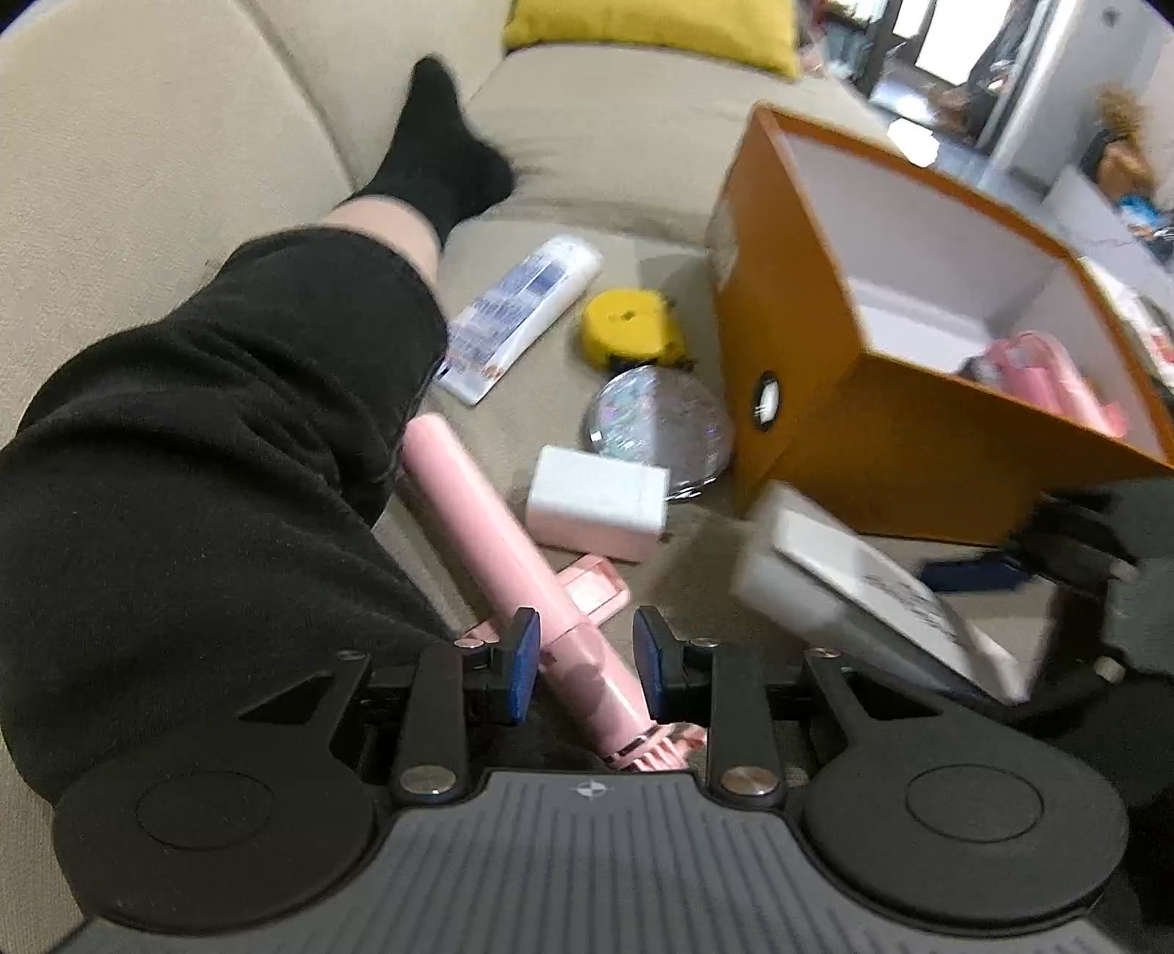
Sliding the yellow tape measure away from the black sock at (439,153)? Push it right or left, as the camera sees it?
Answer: right
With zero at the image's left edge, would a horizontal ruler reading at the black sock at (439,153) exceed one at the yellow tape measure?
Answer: no
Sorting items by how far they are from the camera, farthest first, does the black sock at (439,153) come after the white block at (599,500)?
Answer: no
